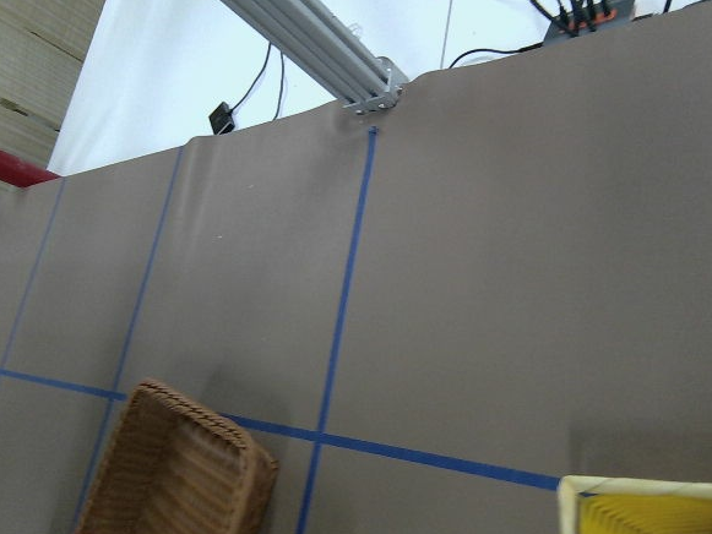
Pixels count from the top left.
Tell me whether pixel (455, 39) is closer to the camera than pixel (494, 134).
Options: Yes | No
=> No
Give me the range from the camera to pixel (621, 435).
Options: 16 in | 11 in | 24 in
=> 16 in
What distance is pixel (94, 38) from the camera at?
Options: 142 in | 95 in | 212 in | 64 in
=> 64 in
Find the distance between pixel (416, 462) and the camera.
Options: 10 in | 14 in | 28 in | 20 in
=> 20 in
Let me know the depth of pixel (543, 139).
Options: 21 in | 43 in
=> 21 in
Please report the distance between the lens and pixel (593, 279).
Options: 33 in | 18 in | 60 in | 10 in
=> 18 in
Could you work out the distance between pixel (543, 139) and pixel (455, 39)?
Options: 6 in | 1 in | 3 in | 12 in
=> 12 in
